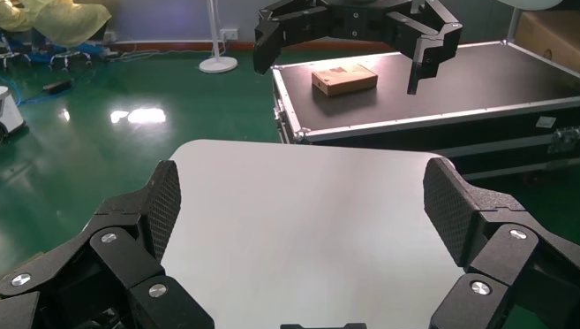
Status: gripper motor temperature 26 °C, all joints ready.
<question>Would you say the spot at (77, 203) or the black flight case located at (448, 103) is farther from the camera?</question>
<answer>spot at (77, 203)</answer>
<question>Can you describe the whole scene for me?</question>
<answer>Two black gripper fingers reach in from the lower corners over a white surface with rounded corners, and another black gripper hangs at the top. Behind them, a small brown box sits on a large dark case with silvery edges. The floor is shiny and green, with a white stand and some yellowish sheeting in the background on the left.</answer>
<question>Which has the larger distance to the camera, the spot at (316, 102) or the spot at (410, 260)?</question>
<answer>spot at (316, 102)</answer>
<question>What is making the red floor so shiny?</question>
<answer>The floor is green, not red, and it shines because it is reflecting bright light.</answer>
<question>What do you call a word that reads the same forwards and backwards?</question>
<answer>A palindrome</answer>
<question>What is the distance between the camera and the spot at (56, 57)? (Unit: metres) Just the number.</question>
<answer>3.53</answer>
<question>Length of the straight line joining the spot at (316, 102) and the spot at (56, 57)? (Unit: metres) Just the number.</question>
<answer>3.14</answer>
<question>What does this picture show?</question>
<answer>It shows a black robotic gripper over a plain white surface, with another black gripper and a dark case with metal edges beyond it in a room with a green floor.</answer>
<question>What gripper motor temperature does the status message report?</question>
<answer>The reported gripper motor temperature is 26 °C.</answer>
